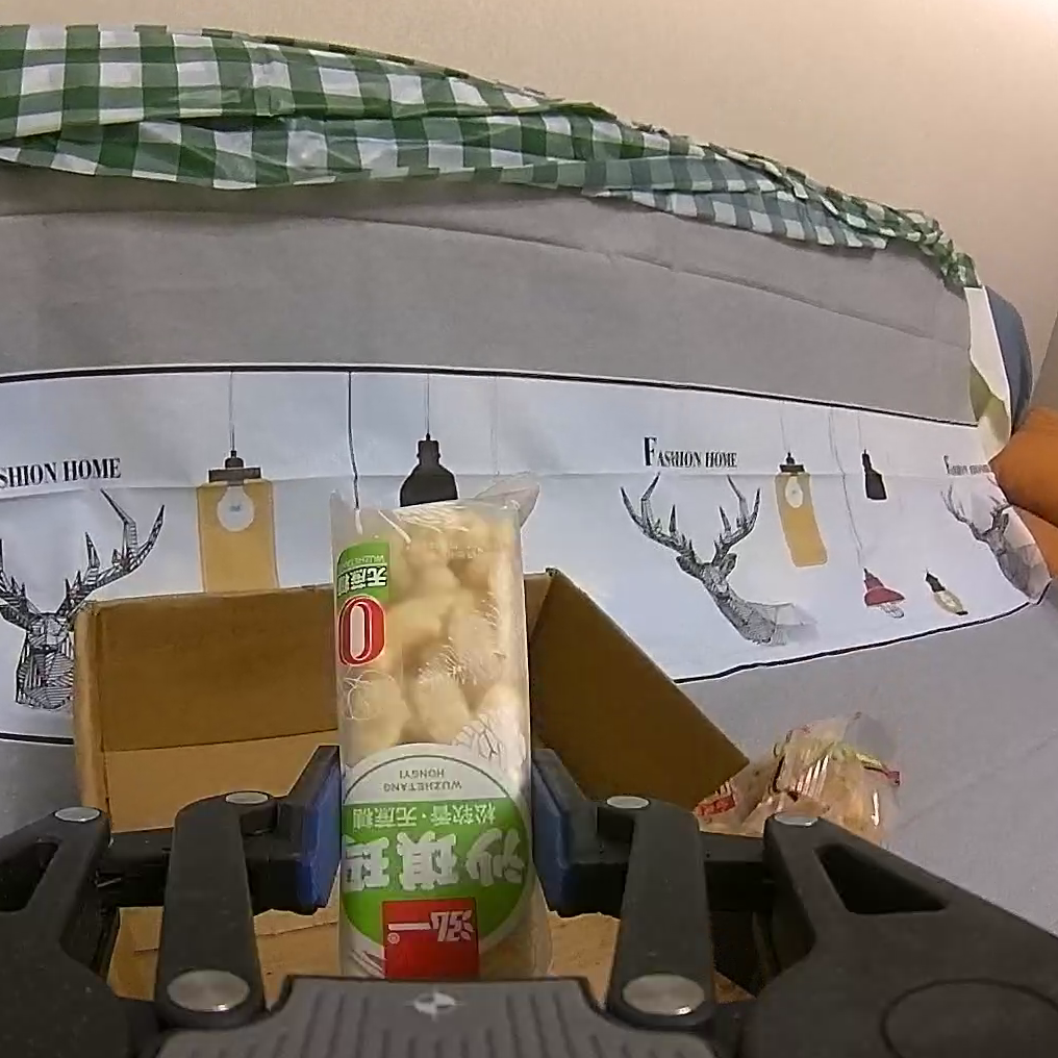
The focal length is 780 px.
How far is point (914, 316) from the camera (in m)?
0.927
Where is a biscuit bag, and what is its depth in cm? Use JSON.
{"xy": [442, 896], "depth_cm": 12.1}
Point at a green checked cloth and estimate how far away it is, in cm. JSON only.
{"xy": [222, 110], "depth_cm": 49.2}
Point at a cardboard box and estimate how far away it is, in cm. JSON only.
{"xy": [199, 694], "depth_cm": 40.2}
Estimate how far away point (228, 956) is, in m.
0.064
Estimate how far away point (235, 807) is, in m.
0.097
